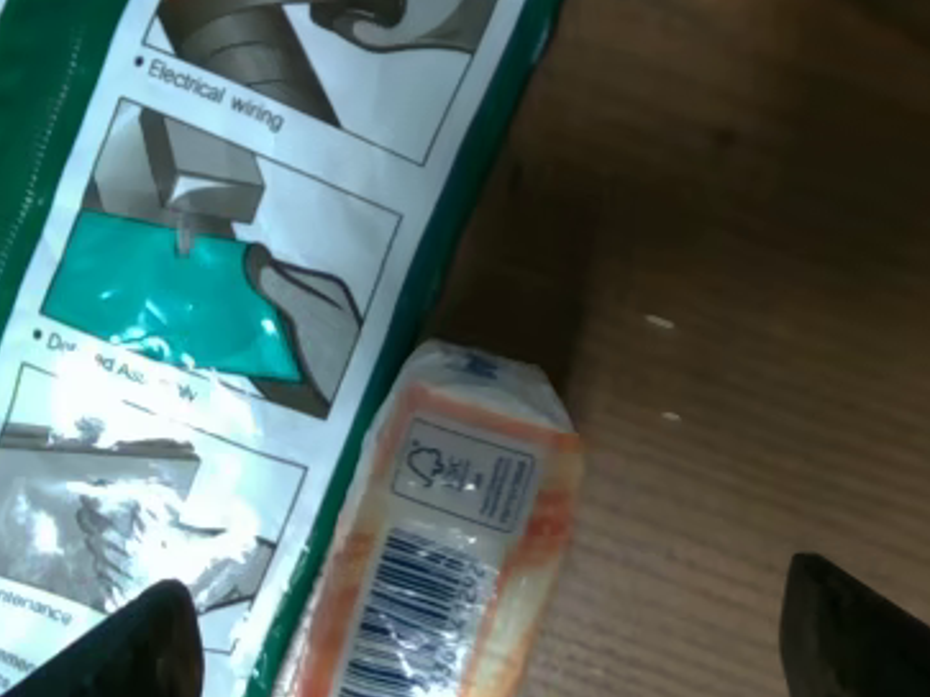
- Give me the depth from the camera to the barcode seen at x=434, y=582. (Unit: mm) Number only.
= 107
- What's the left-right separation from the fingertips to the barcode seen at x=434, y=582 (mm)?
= left 4
